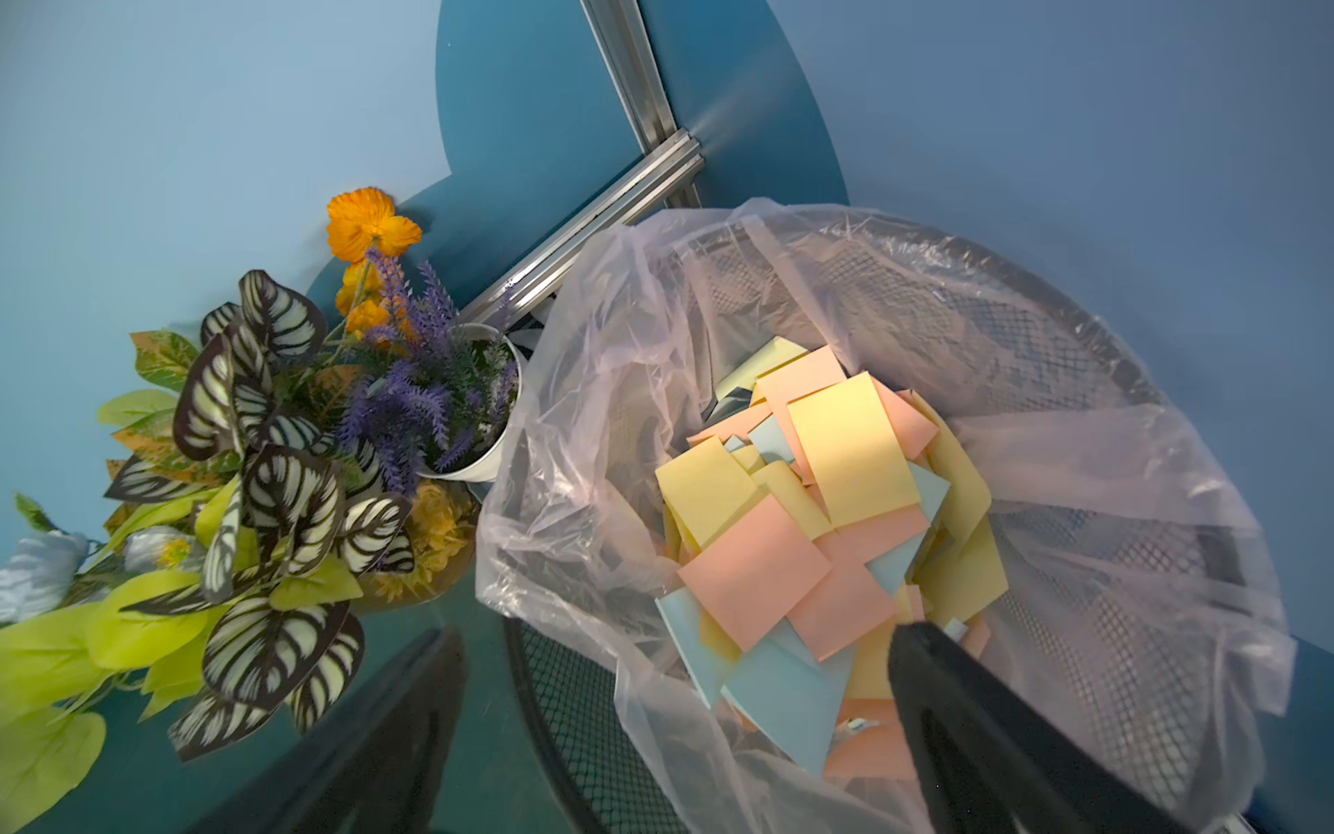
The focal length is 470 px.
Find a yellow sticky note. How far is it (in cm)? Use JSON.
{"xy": [854, 456], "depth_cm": 24.5}
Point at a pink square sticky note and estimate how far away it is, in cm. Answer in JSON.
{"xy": [808, 374], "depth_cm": 25.4}
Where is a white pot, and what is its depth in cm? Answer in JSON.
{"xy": [470, 476], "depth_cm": 39.7}
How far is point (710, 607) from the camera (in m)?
0.240
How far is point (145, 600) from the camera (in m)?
0.226
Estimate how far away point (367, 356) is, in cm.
33.3
